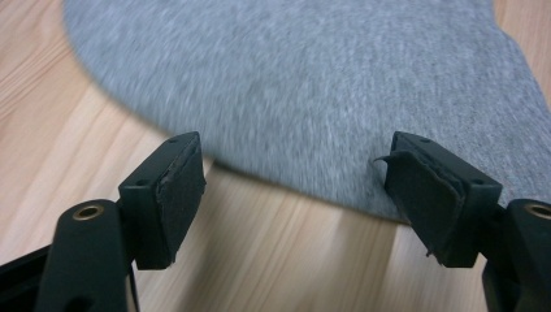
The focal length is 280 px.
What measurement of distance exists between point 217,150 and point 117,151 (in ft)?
0.126

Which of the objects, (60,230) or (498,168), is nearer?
(60,230)

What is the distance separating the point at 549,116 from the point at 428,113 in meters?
0.055

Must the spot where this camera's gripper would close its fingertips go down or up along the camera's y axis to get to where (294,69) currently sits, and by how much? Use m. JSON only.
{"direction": "up", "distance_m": 0.040}

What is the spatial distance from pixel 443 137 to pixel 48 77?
6.43 inches

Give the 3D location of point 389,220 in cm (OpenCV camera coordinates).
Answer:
(4.2, 2.4, 10.3)

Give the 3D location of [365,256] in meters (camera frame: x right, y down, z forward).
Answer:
(0.032, 0.035, 0.098)

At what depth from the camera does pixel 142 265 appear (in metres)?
0.070

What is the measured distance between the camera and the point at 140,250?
68mm

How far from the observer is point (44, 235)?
0.095 metres

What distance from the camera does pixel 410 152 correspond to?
3.30 inches

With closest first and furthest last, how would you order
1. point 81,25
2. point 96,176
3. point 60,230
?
point 60,230 < point 96,176 < point 81,25

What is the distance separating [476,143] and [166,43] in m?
0.136

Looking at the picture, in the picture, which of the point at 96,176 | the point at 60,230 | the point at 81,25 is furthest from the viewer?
the point at 81,25

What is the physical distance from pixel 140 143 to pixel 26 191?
42 mm

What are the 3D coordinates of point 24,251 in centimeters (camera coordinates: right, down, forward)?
(-8.4, 3.2, 9.3)

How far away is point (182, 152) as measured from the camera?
0.264ft

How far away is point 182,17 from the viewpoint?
5.31 inches

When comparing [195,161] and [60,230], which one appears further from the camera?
[195,161]

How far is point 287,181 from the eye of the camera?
10.6cm

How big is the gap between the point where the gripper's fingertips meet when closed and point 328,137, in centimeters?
1.5

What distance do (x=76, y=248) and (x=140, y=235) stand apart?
16 mm

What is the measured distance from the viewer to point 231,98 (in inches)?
4.66

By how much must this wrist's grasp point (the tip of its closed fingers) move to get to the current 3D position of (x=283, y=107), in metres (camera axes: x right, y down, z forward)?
(-0.006, -0.022, 0.006)

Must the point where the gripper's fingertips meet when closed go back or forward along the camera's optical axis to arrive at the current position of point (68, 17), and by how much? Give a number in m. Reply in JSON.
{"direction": "forward", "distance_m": 0.022}

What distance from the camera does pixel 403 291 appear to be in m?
0.094

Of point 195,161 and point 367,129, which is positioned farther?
point 367,129
